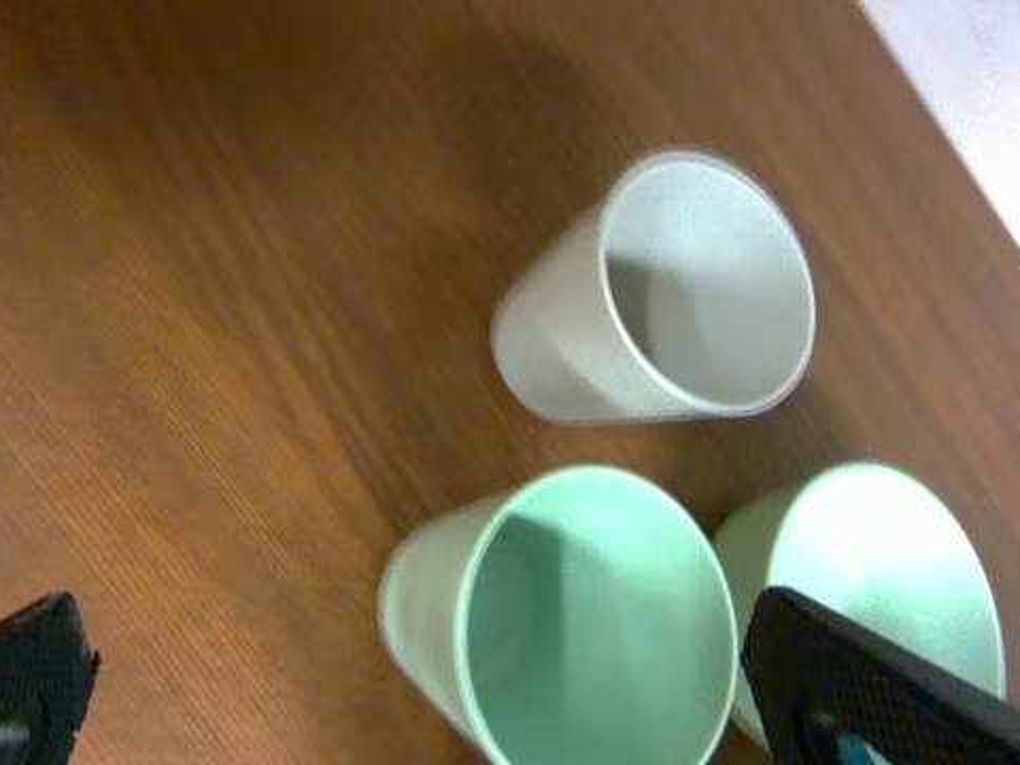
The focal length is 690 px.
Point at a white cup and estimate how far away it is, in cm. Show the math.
Location: (855, 538)
Opposite edges: (724, 525), (991, 594)
Size in the image = √((991 - 724)² + (594 - 525)²) = 276 px
Physical size ≈ 10.7 cm
Depth = focal length × physical size / size in the image = 690 × 10.7 / 276 = 26.7 cm
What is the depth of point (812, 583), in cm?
29.4
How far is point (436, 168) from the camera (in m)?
0.27
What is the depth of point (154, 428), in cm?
21.2
